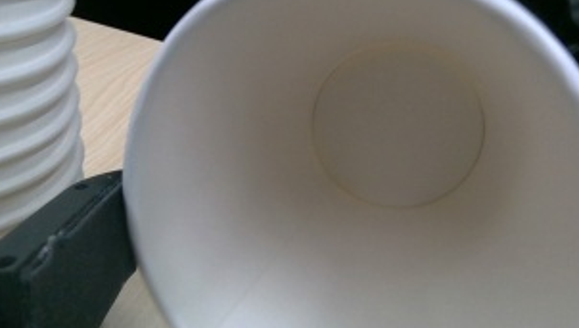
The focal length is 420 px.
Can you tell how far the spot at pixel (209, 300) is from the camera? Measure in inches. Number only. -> 3.1
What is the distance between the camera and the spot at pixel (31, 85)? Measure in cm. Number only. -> 12.1
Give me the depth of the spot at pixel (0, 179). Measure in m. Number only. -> 0.123
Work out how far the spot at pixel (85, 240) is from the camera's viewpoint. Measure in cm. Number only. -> 6.2
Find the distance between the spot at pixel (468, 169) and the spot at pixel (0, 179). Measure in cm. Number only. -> 13.0
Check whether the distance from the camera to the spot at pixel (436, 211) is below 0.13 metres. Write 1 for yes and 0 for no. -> 1
